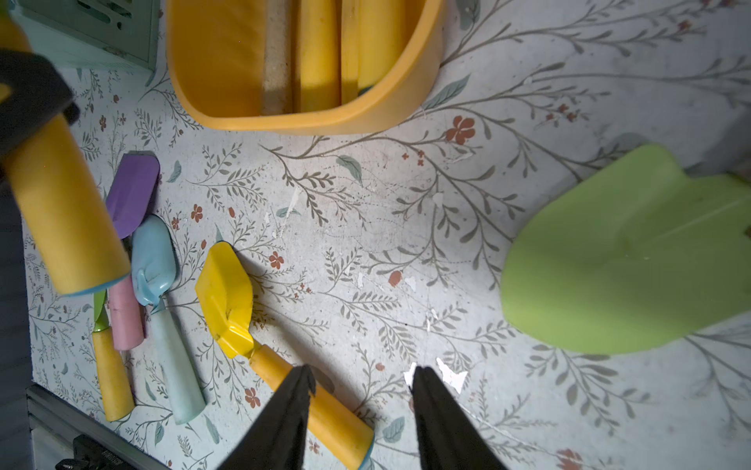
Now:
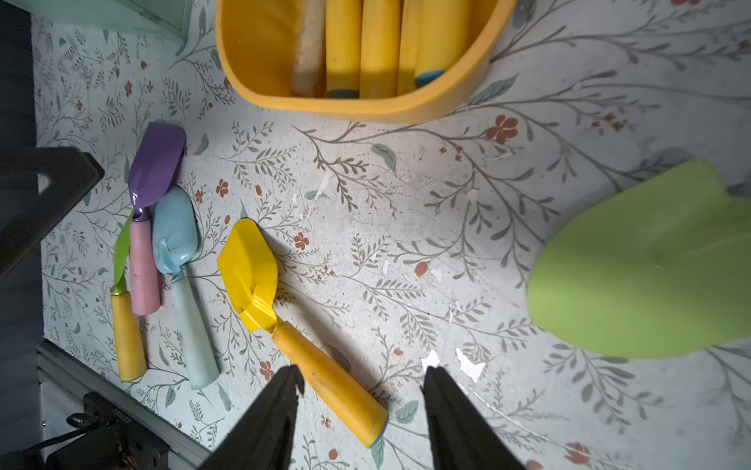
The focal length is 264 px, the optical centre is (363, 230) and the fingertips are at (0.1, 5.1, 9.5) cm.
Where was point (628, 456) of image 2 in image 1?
[621, 460]
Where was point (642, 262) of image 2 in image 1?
[608, 254]
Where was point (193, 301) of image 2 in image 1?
[174, 331]
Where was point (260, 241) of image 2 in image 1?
[235, 264]
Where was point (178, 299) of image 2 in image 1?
[159, 331]
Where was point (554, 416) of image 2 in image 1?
[541, 423]
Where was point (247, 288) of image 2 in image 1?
[223, 313]
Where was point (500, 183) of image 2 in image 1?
[463, 184]
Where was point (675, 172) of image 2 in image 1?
[630, 158]
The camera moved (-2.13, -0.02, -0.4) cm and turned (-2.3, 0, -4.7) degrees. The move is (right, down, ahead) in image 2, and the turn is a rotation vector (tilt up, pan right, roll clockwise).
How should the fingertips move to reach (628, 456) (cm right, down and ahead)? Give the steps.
In image 1: (621, 460)
Lens distortion: small
Corrected for the turn = (621, 460) rotated by (2.3, 0, 4.7) degrees = (593, 461)
Disparity in x = 593 − 628 = -35 px
Pixels from centre = 593 − 363 = 230 px
Depth = (focal length × move right − pixels from centre × move ahead) ÷ disparity = (264 × (-2.13) − 230 × (-0.4)) ÷ (-35) = (-562.32 − (-92)) ÷ (-35) = -470.32 ÷ (-35) = 13.4 cm
Right of the camera ≈ 13.5 cm
Down from the camera ≈ 10.7 cm
Offset = (right, down, depth) − fingertips = (13.5, 10.7, 13.4) − (0.1, 5.1, 9.5) = (13.4, 5.6, 3.9) cm
Between the fingers? no
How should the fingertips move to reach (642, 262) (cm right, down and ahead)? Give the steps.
In image 1: (608, 254)
Lens distortion: small
Corrected for the turn = (608, 254) rotated by (2.3, 0, 4.7) degrees = (605, 263)
Disparity in x = 605 − 642 = -37 px
Pixels from centre = 605 − 363 = 242 px
Depth = (focal length × move right − pixels from centre × move ahead) ÷ disparity = (264 × (-2.13) − 242 × (-0.4)) ÷ (-37) = (-562.32 − (-96.8)) ÷ (-37) = -465.52 ÷ (-37) = 12.6 cm
Right of the camera = (x − centre x) × depth ÷ focal length = (642 − 363) × 12.6 ÷ 264 = 13.3 cm
Down from the camera = (y − centre y) × depth ÷ focal length = (262 − 230) × 12.6 ÷ 264 = 1.5 cm
Offset = (right, down, depth) − fingertips = (13.3, 1.5, 12.6) − (0.1, 5.1, 9.5) = (13.2, -3.6, 3.1) cm
Between the fingers? no
